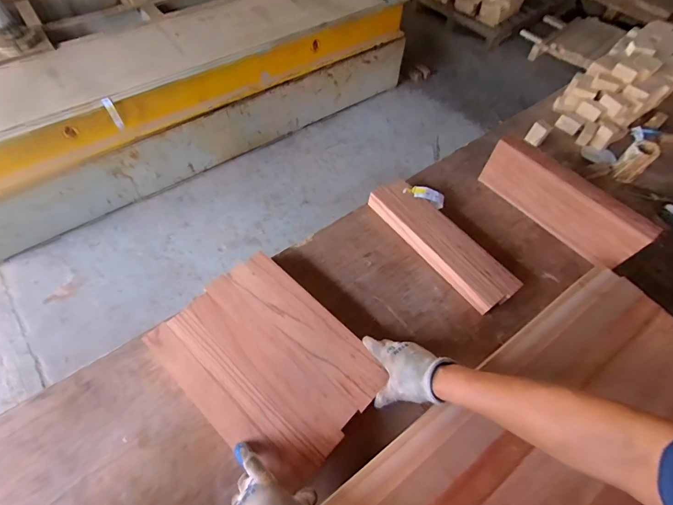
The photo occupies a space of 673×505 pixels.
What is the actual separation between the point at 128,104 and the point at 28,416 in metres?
1.251

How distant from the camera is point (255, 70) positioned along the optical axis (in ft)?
5.397

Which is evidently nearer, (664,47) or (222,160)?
(664,47)

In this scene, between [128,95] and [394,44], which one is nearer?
[128,95]

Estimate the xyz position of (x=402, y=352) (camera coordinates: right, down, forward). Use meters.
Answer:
(0.110, 0.167, 0.582)

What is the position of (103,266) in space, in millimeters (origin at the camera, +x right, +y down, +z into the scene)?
(-1035, 63, 1537)

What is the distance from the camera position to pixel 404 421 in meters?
0.629

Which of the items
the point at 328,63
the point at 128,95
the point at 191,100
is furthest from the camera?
the point at 328,63

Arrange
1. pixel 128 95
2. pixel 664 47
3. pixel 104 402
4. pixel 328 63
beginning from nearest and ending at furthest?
pixel 104 402 → pixel 664 47 → pixel 128 95 → pixel 328 63

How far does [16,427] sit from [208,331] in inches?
13.88

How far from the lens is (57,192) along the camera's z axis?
149.9 centimetres

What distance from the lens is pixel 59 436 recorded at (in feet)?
1.901

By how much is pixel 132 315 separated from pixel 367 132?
1501 mm

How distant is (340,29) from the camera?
5.580 feet

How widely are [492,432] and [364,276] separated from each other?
38.2cm

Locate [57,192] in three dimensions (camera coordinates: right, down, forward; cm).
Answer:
(-119.8, -25.6, 149.8)

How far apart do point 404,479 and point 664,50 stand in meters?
1.300

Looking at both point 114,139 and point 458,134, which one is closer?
point 114,139

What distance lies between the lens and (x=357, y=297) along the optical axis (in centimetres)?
76.0

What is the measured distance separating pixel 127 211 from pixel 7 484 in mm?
1390

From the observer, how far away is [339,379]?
61.9 centimetres

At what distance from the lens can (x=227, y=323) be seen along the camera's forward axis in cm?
65.5

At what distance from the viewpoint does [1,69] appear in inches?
55.44
